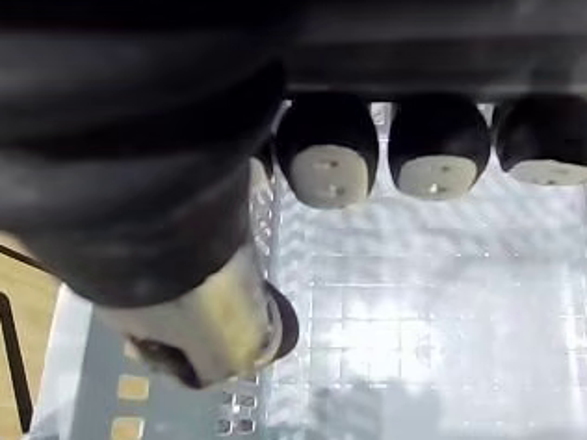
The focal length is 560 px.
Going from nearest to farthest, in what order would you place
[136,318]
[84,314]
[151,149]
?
[151,149] < [136,318] < [84,314]

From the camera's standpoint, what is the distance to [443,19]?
2.99 inches

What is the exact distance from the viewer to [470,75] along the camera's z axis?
3.17 inches

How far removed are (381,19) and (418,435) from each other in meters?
0.308

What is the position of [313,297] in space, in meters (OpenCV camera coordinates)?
(0.013, 0.051, 0.364)

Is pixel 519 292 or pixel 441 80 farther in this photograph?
pixel 519 292

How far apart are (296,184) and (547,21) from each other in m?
0.046

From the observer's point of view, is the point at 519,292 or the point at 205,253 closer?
the point at 205,253

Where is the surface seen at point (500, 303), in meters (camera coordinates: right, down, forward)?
(0.133, 0.054, 0.352)

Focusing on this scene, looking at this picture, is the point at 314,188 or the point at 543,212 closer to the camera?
the point at 314,188

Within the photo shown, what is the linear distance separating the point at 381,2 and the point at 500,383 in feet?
1.026

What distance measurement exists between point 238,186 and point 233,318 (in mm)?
28

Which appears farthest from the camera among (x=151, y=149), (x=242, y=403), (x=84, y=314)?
(x=242, y=403)

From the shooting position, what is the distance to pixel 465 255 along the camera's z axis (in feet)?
1.196

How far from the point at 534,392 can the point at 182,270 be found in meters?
0.320

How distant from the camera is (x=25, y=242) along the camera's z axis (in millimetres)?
67

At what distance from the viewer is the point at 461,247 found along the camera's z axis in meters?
0.366

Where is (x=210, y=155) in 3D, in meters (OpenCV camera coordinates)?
(-0.009, -0.007, 0.061)

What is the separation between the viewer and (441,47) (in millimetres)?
77

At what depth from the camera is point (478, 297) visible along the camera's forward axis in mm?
355

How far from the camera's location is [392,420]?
338mm

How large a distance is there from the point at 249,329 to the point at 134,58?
0.056 metres

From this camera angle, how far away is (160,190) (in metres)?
0.061
